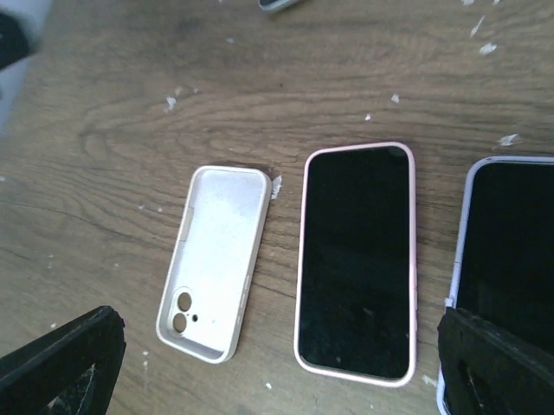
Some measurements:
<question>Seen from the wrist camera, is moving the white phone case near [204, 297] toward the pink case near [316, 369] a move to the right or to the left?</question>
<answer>Right</answer>
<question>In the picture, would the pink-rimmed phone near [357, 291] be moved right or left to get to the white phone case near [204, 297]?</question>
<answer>Left</answer>
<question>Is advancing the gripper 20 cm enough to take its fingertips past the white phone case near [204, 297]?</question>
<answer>Yes</answer>
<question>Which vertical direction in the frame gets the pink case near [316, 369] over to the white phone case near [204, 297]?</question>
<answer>Up</answer>
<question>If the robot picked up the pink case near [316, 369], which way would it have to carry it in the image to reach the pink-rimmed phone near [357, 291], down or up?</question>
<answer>Up</answer>
